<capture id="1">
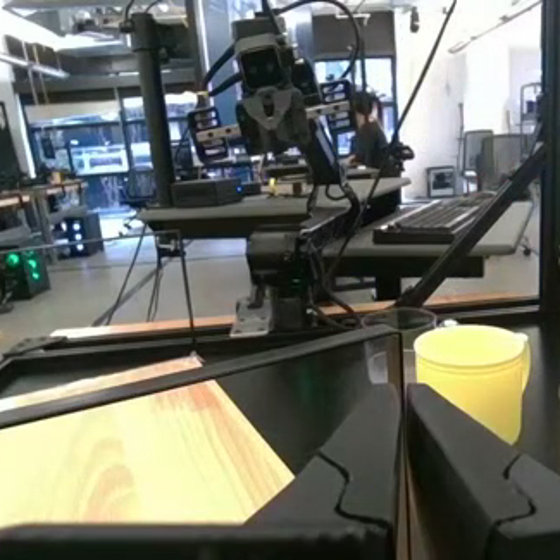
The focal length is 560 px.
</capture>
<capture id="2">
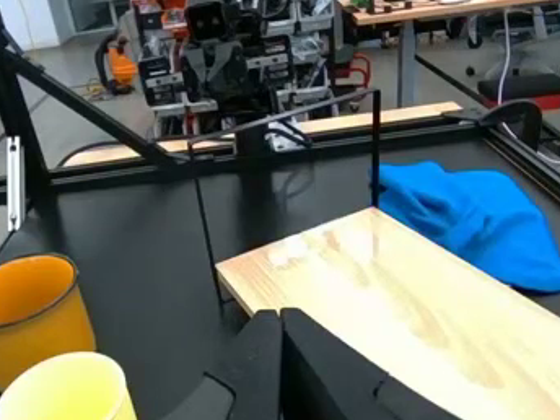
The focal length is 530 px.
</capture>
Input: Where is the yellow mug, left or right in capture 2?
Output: Left.
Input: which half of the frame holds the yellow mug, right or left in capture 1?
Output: Right.
